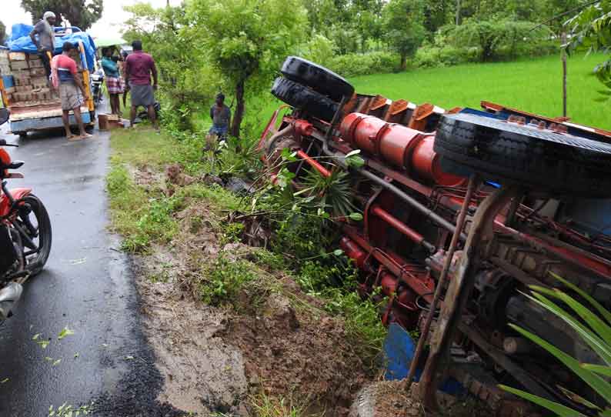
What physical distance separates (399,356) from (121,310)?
7.10 ft

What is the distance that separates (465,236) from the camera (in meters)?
3.63

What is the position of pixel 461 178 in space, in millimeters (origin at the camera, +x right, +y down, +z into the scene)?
(1329, -253, 4227)

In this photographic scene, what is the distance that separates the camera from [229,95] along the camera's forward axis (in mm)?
10672

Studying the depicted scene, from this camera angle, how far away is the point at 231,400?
3037mm

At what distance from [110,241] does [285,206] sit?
1.95 metres

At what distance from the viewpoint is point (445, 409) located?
3.17 meters

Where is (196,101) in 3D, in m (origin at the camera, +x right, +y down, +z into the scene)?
(-2.68, -2.62, 12.20)

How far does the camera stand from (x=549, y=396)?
2.96 meters

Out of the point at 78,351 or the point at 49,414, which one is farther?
the point at 78,351

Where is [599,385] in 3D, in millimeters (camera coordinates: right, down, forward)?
(706, 423, 1188)

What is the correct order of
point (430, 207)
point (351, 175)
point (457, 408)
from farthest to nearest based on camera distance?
point (351, 175), point (430, 207), point (457, 408)

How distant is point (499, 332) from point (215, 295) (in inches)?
83.4

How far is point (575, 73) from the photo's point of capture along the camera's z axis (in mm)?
17812

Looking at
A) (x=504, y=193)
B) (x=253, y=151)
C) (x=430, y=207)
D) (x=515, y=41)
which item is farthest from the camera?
(x=515, y=41)

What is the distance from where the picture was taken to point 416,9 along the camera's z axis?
3144cm

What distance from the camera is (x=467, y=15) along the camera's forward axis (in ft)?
132

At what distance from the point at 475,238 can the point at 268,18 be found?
753cm

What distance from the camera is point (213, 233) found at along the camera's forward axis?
5.18m

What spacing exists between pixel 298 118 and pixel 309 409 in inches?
189

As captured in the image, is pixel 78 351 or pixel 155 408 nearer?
pixel 155 408

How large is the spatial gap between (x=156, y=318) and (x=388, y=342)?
1.81 meters

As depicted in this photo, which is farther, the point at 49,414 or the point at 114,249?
the point at 114,249
